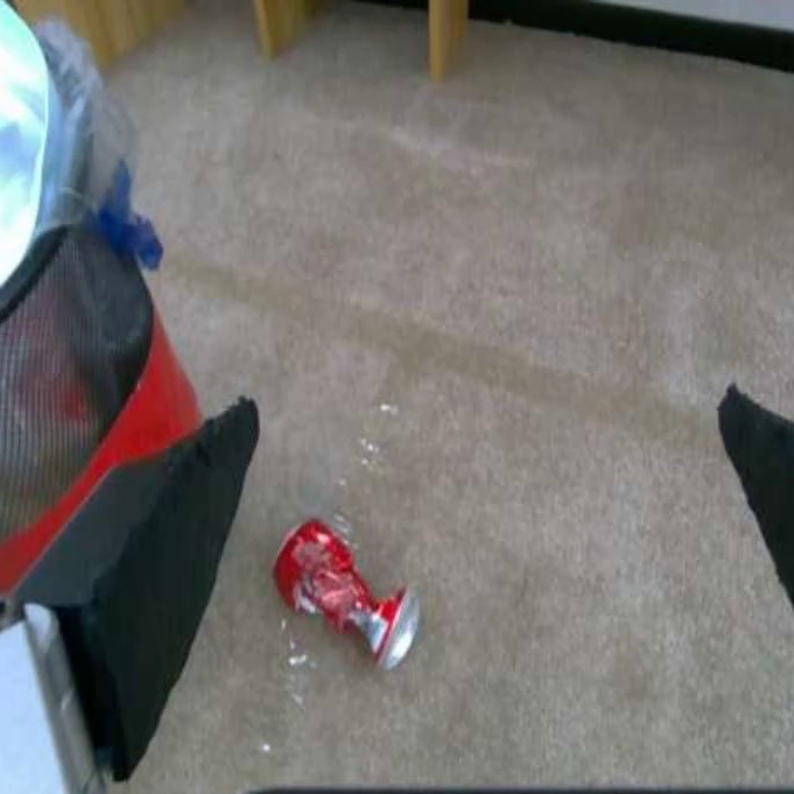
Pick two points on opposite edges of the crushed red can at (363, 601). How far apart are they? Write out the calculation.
Actual size: about 11.7 cm
Edges: (281, 548), (415, 635)
Size in the image = sqrt((415 - 281)^2 + (635 - 548)^2) = 160 px
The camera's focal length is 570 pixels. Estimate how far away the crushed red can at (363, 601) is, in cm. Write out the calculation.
Depth = focal length * actual size / size in the image = 570 * 11.7 / 160 = 41.7 cm
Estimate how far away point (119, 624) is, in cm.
7.3
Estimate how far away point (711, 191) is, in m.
0.81
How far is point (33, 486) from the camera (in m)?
0.30
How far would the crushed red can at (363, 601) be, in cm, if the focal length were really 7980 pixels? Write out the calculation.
Depth = focal length * actual size / size in the image = 7980 * 11.7 / 160 = 583.5 cm
